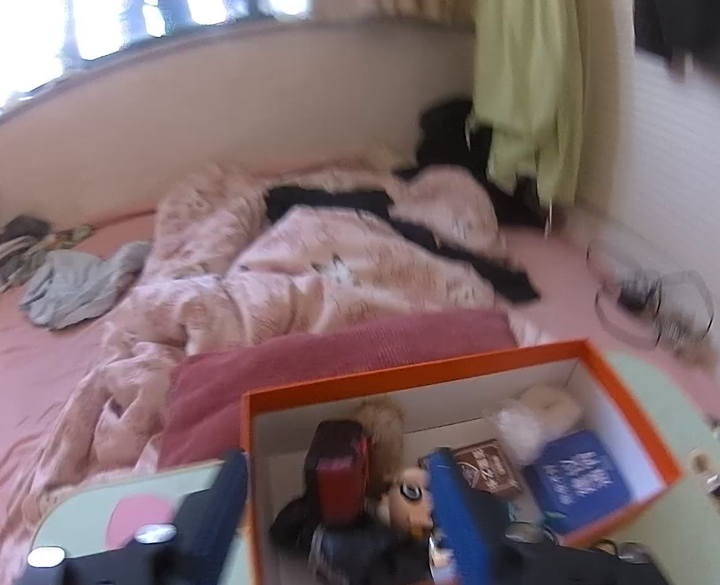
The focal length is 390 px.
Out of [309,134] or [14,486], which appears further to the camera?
[309,134]

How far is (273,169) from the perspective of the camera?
1.258m

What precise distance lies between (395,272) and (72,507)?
0.480 m

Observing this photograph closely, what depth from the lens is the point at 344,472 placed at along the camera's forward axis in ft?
0.565

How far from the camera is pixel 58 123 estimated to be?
0.947 m

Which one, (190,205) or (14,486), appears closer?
(14,486)

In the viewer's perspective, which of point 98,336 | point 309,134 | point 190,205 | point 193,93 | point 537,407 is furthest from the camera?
point 309,134

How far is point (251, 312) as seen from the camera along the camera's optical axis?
47.6 centimetres

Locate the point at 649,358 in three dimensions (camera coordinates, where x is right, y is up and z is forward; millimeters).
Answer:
(543, -97, 581)

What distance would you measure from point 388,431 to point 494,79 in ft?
3.141

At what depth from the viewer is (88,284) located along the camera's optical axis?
809mm

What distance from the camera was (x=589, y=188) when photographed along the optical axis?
35.04 inches

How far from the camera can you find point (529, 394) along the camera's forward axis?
26.0 cm

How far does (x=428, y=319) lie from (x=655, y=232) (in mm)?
702

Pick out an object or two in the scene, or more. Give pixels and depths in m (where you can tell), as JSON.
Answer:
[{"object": "blue booklet", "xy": [578, 484], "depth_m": 0.198}, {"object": "small doll", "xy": [407, 500], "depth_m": 0.188}, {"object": "orange box", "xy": [636, 427], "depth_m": 0.193}, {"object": "brown packet", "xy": [489, 468], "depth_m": 0.214}, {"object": "rumpled quilt", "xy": [314, 261], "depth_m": 0.562}, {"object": "green cartoon table", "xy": [658, 535]}]

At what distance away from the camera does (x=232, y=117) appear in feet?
3.775

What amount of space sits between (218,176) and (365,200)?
0.475 m

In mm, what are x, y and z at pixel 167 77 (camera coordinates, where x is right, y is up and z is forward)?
(-590, 714, 1013)
